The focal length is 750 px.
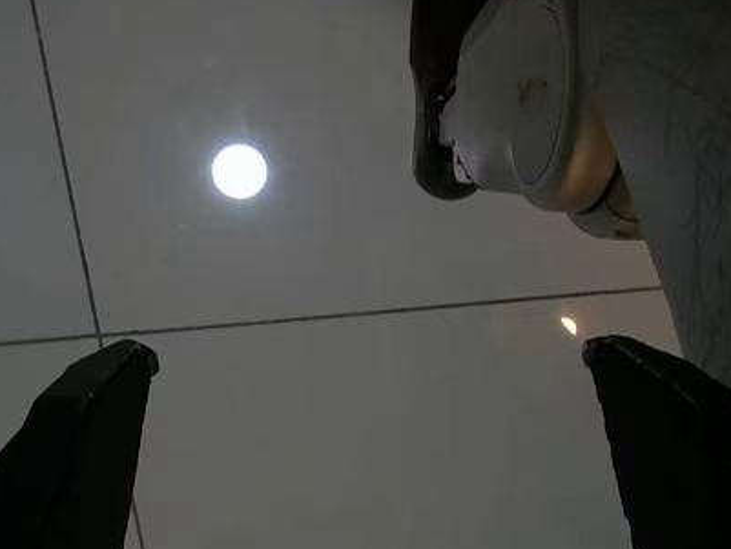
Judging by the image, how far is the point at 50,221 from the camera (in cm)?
62.4

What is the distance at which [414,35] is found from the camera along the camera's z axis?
56.4cm

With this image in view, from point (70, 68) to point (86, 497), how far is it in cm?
58.1

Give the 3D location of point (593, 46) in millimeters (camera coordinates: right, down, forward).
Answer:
(61, -61, 200)

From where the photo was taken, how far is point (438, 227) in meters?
0.644

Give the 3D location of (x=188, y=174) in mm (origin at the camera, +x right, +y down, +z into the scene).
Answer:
(-152, -86, 619)

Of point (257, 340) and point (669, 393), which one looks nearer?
point (669, 393)

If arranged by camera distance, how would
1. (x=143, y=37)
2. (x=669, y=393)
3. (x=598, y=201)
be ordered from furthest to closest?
(x=143, y=37) → (x=598, y=201) → (x=669, y=393)

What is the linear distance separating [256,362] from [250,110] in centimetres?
22.8

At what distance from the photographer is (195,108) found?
0.602 m

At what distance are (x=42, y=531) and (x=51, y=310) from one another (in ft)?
2.076

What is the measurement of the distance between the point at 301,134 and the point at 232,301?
0.163 m

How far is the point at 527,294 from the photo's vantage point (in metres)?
0.665

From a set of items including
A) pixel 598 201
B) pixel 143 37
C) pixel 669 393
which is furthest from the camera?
pixel 143 37

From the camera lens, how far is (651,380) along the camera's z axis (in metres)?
0.096

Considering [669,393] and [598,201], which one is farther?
[598,201]

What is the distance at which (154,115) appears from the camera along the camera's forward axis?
1.974ft

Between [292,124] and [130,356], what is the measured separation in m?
0.529

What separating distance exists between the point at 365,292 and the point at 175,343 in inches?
7.08

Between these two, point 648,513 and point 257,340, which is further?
point 257,340

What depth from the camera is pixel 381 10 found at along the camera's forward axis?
0.583 m

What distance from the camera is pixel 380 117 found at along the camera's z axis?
61.3 centimetres

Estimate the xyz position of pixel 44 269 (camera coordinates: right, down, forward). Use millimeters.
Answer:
(-286, -5, 637)
